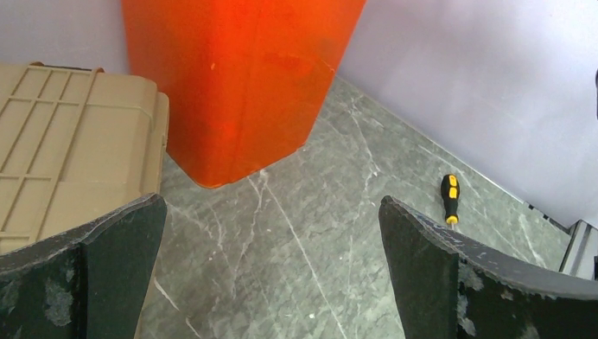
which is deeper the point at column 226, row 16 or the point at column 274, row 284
The point at column 274, row 284

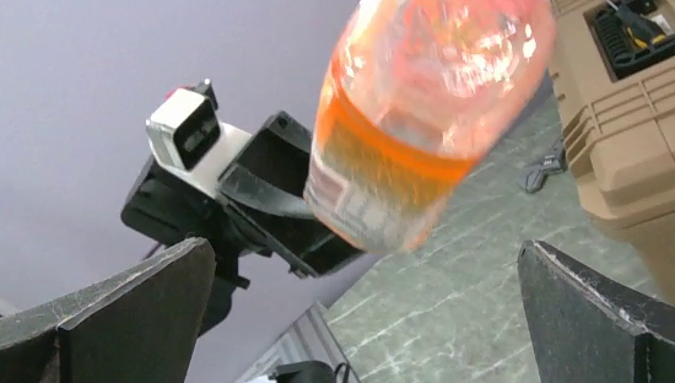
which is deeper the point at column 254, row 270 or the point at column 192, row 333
The point at column 254, row 270

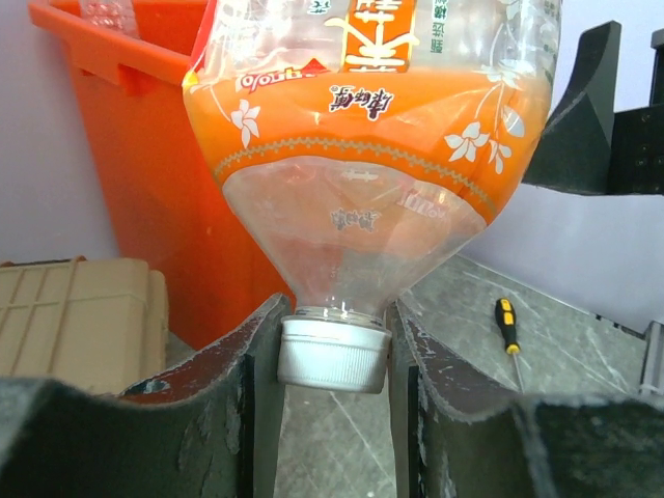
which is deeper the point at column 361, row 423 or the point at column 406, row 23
The point at column 361, row 423

